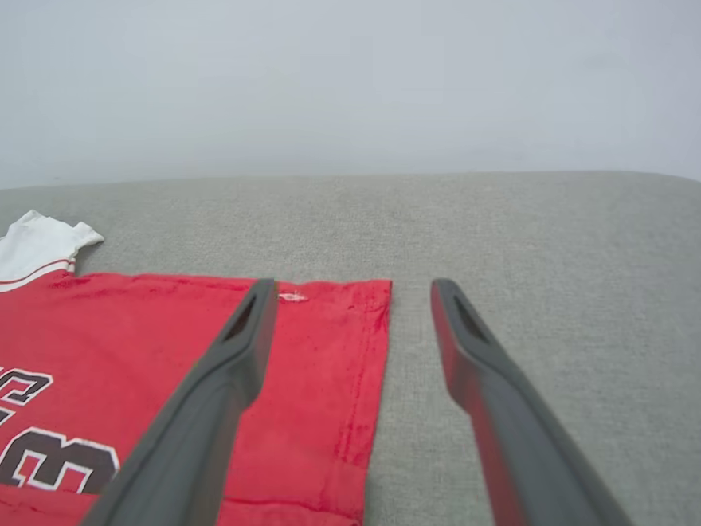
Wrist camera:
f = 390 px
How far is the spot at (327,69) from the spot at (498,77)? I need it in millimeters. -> 225
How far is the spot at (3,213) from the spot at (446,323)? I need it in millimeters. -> 603
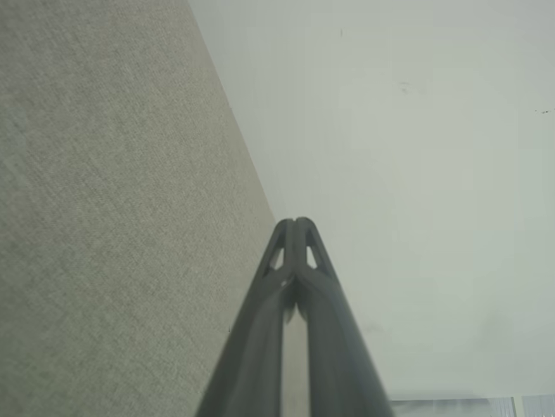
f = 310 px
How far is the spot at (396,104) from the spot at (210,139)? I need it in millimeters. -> 379
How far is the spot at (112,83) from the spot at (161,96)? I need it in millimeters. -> 51
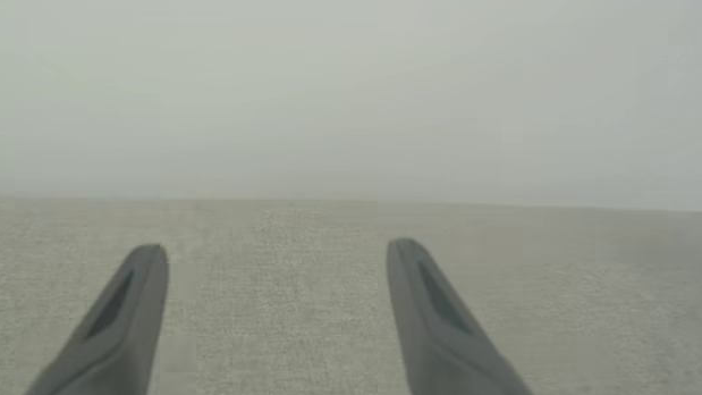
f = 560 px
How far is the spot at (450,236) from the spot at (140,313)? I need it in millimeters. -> 328
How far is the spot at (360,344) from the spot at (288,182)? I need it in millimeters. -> 331
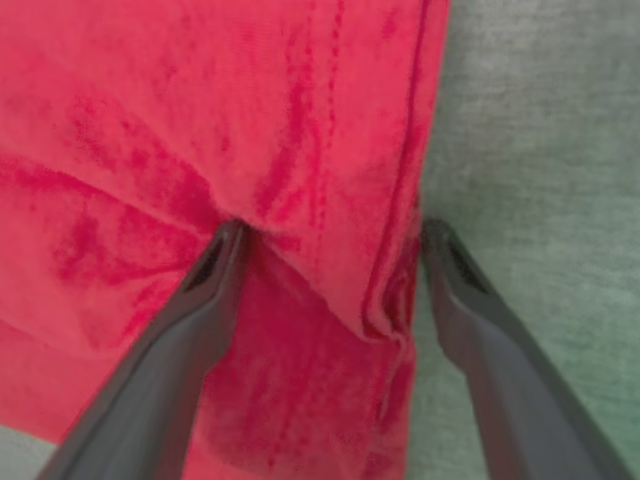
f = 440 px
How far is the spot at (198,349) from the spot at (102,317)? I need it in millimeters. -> 51
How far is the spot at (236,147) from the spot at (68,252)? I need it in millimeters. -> 58
